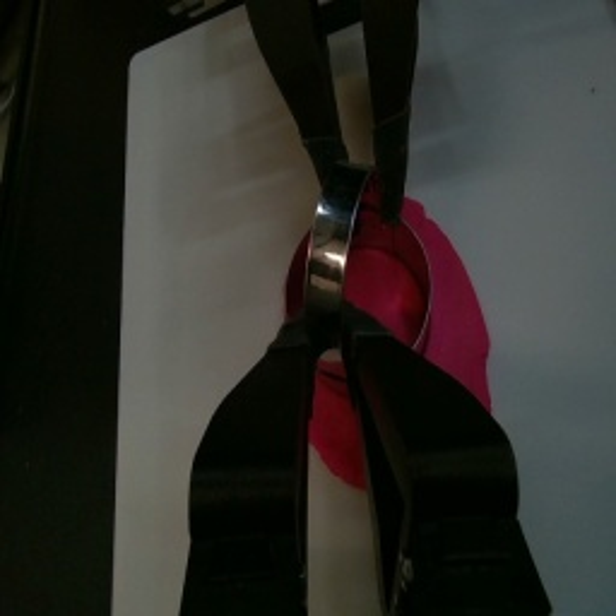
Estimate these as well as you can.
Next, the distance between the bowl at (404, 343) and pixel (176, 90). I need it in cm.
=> There isn't a bowl in this view.
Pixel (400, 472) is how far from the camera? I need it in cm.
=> 7.8 cm
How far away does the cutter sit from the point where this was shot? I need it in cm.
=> 12.3 cm
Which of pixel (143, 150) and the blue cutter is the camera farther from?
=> I can't find the blue cutter in this picture.
